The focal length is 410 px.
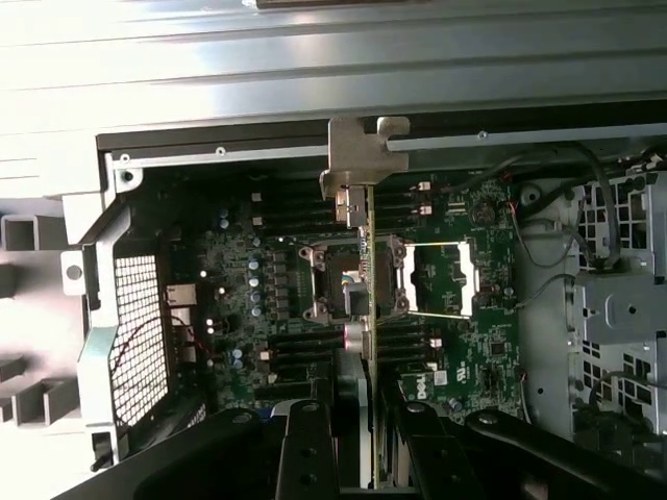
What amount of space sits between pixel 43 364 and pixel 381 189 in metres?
0.35

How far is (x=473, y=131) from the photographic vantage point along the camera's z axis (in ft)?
0.71

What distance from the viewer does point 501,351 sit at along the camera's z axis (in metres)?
0.37

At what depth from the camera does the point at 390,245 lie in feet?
1.20

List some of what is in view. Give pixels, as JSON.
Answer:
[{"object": "gpu", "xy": [372, 313]}, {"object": "socket", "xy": [339, 280]}]

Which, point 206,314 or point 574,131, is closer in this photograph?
point 574,131

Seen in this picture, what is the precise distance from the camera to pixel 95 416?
21.7cm

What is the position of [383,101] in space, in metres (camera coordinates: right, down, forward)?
(0.047, -0.141, 0.376)

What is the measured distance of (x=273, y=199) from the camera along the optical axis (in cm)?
36.0

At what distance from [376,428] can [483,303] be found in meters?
0.27

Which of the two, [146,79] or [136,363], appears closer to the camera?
[136,363]

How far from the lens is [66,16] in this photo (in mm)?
373

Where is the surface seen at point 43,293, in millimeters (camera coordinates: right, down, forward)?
(-268, 35, 376)

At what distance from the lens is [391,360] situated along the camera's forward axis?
14.38 inches

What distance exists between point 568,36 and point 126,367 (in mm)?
461

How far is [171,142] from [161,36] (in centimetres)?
22.8

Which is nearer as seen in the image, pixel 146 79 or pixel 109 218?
pixel 109 218

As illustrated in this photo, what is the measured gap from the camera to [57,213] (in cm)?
37.2
